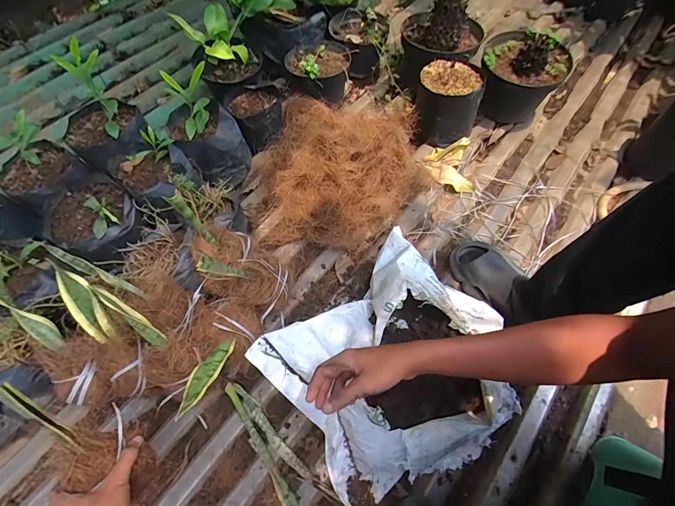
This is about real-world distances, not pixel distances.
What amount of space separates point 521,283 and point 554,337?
27.6 cm

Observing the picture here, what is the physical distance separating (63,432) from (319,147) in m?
0.655

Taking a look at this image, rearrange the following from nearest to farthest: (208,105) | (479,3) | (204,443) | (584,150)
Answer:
1. (204,443)
2. (208,105)
3. (584,150)
4. (479,3)

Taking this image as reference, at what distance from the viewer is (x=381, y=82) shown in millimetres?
1010

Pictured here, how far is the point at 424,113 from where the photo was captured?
0.821m

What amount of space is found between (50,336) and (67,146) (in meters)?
0.404

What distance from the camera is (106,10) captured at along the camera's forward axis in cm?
116.9

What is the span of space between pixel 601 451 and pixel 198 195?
84.8 cm

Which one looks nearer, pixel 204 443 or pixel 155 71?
pixel 204 443

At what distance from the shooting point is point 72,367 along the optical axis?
0.551m

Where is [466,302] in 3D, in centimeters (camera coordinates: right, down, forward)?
(25.3, 9.7, 67.6)

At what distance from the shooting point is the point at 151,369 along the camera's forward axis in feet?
1.751

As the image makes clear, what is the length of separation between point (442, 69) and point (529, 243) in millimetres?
458

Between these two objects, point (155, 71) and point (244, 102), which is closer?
point (244, 102)

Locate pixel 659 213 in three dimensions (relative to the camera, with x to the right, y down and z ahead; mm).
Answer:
(380, -46, 404)

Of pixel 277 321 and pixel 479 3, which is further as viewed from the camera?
pixel 479 3

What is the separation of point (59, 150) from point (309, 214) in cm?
52.7

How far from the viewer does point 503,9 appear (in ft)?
3.902

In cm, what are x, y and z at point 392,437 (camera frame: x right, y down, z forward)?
(8.5, 28.7, 53.5)

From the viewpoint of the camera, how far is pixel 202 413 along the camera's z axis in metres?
0.606

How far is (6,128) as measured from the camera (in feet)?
3.042

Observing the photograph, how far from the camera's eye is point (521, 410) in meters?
0.611

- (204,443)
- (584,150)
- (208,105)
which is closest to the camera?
(204,443)
